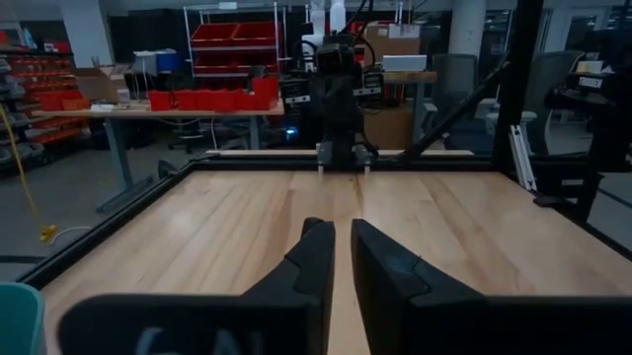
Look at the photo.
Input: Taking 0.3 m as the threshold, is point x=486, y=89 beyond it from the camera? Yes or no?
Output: Yes
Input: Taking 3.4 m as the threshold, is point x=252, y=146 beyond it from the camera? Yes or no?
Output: No
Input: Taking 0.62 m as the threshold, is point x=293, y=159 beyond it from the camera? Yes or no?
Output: Yes
